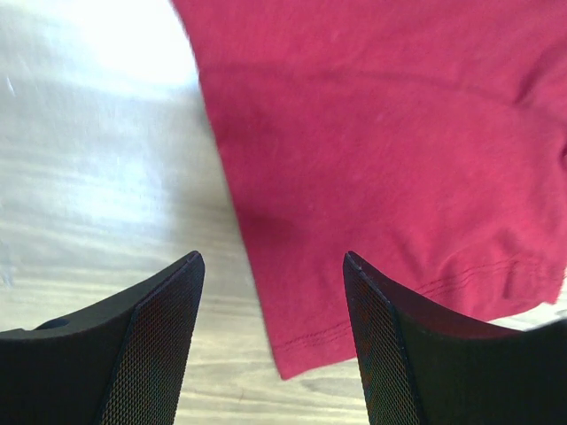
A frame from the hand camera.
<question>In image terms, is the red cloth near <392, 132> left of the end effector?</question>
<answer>no</answer>
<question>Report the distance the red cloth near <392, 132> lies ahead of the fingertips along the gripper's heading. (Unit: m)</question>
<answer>0.06</answer>
